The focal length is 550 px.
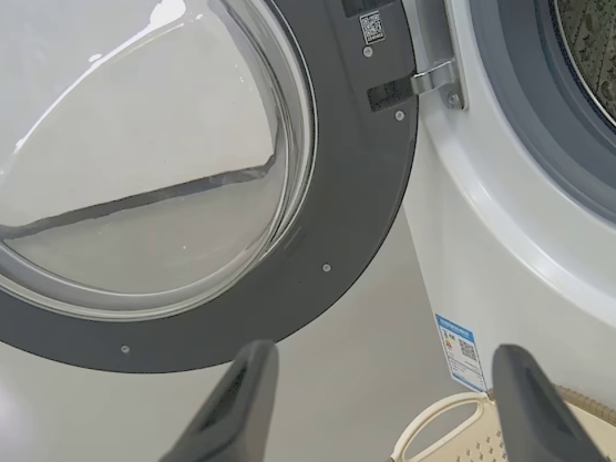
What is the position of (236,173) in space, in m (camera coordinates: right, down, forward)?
(-0.054, -0.043, 0.430)

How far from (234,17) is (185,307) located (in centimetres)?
23.4

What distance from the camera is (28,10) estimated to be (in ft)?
1.232

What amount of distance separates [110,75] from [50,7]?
5.4 centimetres

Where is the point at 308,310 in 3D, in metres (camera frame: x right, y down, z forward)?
(0.001, 0.077, 0.515)

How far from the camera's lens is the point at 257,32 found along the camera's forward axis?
39.4 centimetres

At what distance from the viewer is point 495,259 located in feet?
1.563

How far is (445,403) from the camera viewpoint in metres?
0.468

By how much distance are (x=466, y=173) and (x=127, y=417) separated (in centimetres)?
70.7

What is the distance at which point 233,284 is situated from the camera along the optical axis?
18.85 inches

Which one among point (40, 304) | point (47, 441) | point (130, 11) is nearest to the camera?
point (130, 11)

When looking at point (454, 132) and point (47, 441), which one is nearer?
point (454, 132)

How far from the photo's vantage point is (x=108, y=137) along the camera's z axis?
1.296 ft

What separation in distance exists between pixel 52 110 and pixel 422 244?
0.363 meters

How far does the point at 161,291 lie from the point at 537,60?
351 millimetres

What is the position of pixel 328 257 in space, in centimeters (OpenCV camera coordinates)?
(1.9, 2.5, 49.0)

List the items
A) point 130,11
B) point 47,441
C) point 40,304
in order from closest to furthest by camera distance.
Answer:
1. point 130,11
2. point 40,304
3. point 47,441

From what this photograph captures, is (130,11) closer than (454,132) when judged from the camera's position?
Yes

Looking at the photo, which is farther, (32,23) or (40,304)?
(40,304)

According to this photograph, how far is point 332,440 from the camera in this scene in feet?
2.229

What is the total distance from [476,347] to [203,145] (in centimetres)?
36.5

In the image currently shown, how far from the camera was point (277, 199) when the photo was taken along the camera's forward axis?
45.1 centimetres

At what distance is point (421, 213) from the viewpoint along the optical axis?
1.800ft
